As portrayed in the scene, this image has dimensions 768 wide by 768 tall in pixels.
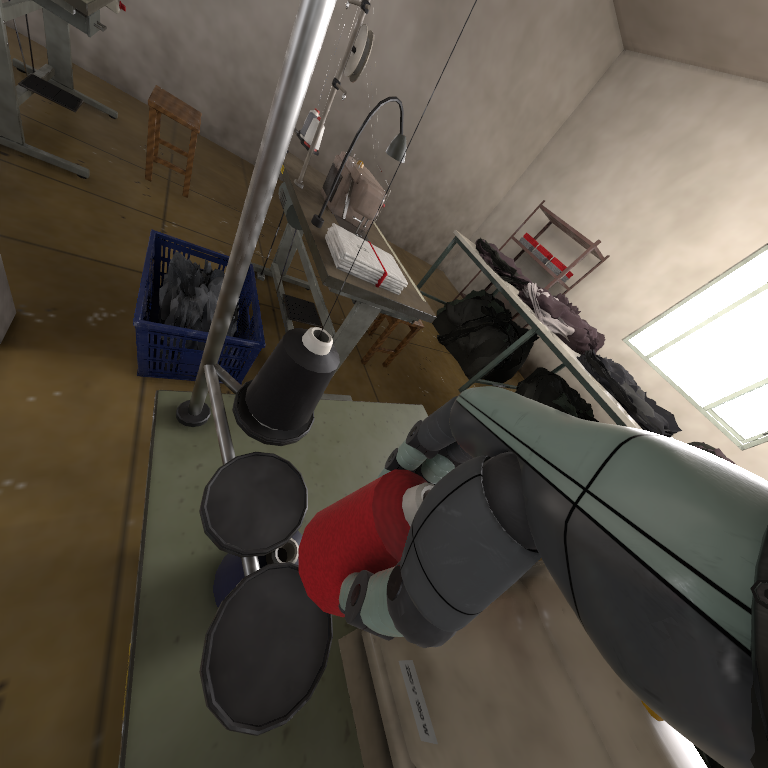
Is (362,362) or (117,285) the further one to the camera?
(362,362)

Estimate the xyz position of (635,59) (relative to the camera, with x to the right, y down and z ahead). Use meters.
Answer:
(3.161, -4.079, 3.478)

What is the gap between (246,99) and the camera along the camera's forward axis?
2815mm

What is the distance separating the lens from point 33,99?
1761mm

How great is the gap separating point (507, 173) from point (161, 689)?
5.888 metres

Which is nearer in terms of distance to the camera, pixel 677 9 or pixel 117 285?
pixel 117 285

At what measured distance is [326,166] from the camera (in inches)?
137.63

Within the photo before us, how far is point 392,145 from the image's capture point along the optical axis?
1.021m

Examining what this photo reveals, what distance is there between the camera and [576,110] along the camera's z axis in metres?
3.943

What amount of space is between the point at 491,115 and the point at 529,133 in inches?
30.31

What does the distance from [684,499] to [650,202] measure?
4.934 meters

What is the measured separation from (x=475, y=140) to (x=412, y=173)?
96.3 centimetres

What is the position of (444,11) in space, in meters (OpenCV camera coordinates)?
(0.611, -3.765, 2.796)

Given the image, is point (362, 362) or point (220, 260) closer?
point (220, 260)

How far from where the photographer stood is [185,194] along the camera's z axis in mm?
2040

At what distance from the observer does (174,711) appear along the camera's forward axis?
0.234m

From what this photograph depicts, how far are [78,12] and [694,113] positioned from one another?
5.261 m

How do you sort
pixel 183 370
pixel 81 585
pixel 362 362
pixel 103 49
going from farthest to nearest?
pixel 103 49 > pixel 362 362 > pixel 183 370 > pixel 81 585

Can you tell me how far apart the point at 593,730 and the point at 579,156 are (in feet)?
18.514

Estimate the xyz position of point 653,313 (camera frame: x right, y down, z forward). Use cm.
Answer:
(306.5, -80.2, 314.7)

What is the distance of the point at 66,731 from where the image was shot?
23.21 inches

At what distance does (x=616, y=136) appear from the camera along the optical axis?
3558 millimetres

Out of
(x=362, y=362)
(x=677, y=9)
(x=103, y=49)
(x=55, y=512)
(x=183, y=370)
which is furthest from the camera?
(x=677, y=9)
